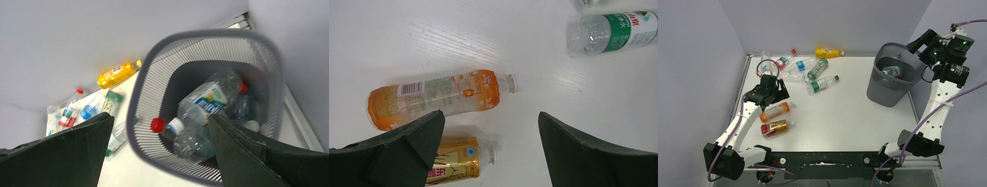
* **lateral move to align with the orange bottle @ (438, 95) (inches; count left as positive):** 2.9
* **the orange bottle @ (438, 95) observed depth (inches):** 9.0
